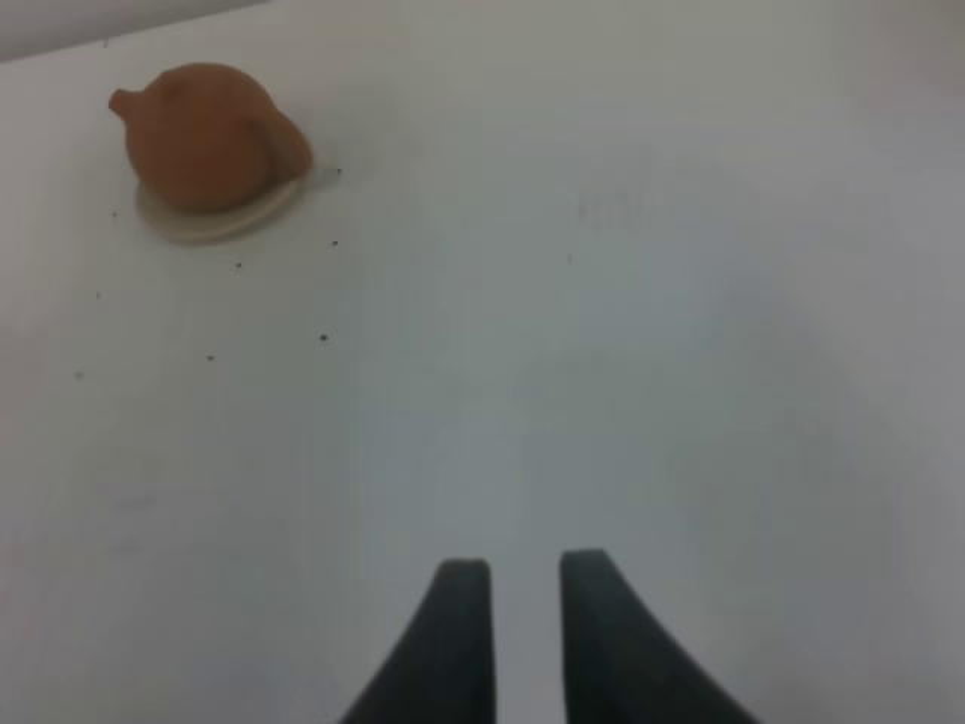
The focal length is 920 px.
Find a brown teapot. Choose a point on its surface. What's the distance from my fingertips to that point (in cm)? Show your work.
Where the fingertips would meet: at (504, 591), depth ~ 12.0 cm
Brown teapot: at (204, 136), depth ~ 50.4 cm
Ahead = object depth - fingertip depth = 50.4 - 12.0 = 38.4 cm
Right of the fingertips ~ -15.6 cm
Down from the fingertips ~ -15.3 cm
Total distance = sqrt(ahead**2 + right**2 + down**2) = sqrt(38.4**2 + (-15.6)**2 + (-15.3)**2) = 44.2 cm
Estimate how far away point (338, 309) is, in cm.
49.0
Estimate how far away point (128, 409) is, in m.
0.475
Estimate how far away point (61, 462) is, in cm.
46.2
